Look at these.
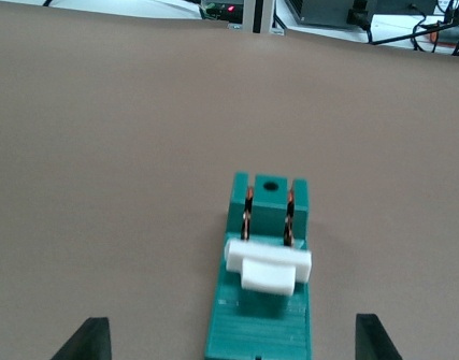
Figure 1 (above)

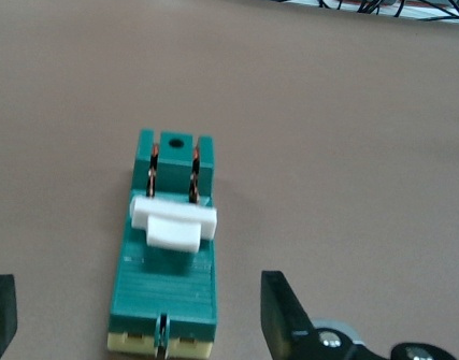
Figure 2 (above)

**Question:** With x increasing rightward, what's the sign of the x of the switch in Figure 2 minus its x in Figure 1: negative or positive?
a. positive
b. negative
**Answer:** b

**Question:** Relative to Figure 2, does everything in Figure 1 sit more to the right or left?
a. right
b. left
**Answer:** a

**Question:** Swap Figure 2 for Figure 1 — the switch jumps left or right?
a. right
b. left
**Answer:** a

